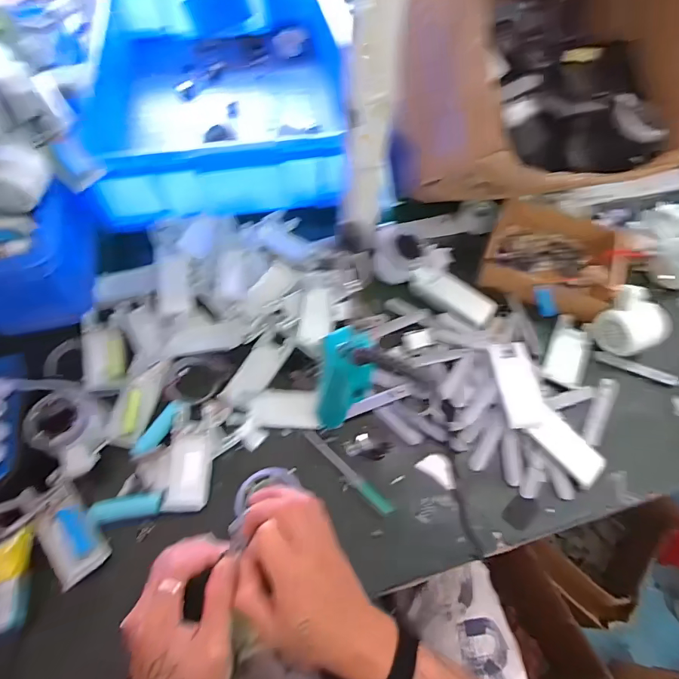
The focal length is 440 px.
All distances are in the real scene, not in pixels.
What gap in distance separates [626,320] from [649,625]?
3.062 feet

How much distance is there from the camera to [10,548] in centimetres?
40.4

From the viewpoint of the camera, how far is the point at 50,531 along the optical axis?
1.346ft

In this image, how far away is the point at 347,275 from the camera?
0.579 m

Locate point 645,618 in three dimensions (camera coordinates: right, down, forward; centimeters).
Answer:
(71.9, 65.5, 102.9)

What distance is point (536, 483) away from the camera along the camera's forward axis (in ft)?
1.519

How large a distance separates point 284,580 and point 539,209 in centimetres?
56.3

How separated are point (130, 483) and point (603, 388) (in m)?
0.538

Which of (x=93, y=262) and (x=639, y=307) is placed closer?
(x=639, y=307)

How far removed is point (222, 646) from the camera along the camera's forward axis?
1.111 ft

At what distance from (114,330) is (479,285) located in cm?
46.8

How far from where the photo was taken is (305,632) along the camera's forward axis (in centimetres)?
33.4

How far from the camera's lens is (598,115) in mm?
536

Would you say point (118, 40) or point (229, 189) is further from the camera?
point (118, 40)

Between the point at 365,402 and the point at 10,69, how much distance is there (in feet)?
1.818

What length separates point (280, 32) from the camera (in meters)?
0.892

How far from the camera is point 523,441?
476 millimetres

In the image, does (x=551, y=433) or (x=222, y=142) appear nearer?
(x=551, y=433)

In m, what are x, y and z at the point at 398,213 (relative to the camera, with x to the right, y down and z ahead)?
(0.090, -0.192, 0.669)

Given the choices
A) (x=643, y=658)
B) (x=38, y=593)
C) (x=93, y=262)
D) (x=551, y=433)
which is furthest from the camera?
(x=643, y=658)

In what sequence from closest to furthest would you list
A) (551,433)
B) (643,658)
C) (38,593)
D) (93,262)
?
1. (38,593)
2. (551,433)
3. (93,262)
4. (643,658)

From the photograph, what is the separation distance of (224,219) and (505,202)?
15.74 inches

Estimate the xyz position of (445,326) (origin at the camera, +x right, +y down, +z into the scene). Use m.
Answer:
(0.133, -0.017, 0.549)
